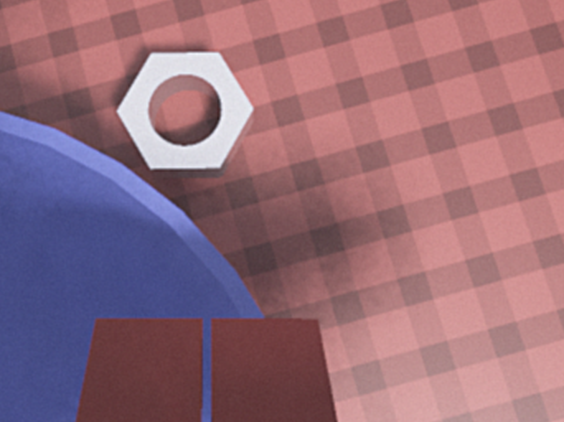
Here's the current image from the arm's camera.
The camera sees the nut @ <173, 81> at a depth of 18.5 centimeters.
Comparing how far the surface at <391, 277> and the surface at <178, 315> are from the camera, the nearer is the surface at <178, 315>.
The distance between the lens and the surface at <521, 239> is 19.3 centimeters.
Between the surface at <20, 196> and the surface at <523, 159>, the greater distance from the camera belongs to the surface at <523, 159>.
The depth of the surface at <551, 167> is 19.5 centimeters.
